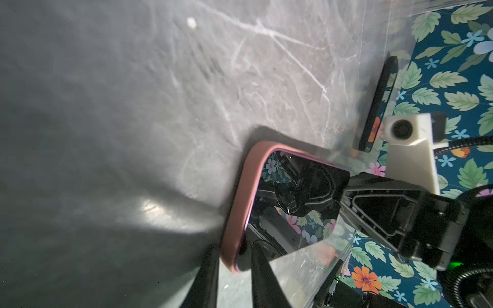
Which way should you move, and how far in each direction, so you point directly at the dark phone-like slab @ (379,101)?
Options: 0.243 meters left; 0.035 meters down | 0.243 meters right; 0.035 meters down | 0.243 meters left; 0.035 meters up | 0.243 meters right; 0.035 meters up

0.243 meters right; 0.035 meters up

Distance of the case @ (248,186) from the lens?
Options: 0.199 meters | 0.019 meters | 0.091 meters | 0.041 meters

0.091 meters

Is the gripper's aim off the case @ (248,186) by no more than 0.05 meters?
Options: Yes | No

Yes

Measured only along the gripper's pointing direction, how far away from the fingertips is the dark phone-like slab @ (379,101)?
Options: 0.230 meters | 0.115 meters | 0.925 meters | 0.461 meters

0.230 meters

